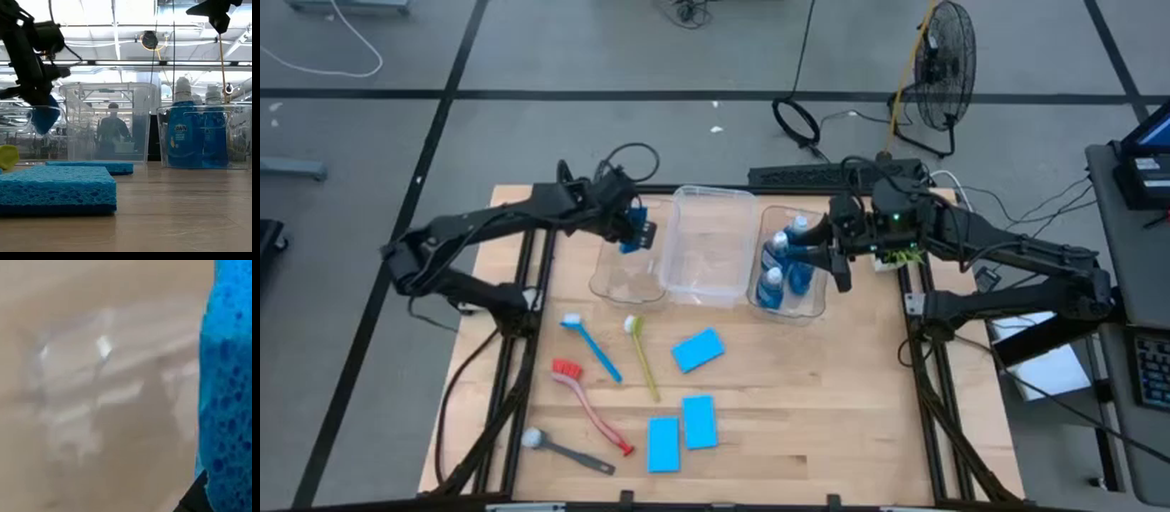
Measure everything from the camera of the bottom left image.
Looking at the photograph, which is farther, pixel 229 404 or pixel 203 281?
pixel 203 281

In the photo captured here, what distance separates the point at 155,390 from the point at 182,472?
0.049 m

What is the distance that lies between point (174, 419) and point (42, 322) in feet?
0.297

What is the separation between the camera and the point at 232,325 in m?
0.062

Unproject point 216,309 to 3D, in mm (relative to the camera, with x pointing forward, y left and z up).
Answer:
(65, -16, 13)

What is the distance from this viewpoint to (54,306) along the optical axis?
0.223 meters

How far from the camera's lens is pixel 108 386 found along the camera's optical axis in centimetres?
21.9

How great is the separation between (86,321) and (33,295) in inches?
1.23

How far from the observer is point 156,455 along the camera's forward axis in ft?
0.704

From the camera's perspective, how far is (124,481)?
21.3cm

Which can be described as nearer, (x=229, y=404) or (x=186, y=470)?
(x=229, y=404)

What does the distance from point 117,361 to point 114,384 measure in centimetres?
1.4

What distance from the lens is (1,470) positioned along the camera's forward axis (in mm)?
212

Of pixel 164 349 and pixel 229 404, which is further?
pixel 164 349

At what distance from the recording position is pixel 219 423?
0.065 m

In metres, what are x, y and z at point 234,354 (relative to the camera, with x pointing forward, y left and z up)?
(0.061, -0.018, 0.005)

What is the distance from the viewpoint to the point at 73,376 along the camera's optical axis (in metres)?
0.219

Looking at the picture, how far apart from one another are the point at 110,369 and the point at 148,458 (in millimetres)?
54

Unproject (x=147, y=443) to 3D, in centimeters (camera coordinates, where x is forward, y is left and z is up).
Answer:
(21.5, -1.3, -3.3)

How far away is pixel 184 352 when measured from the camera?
22.2 cm

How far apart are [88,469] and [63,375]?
5.3cm
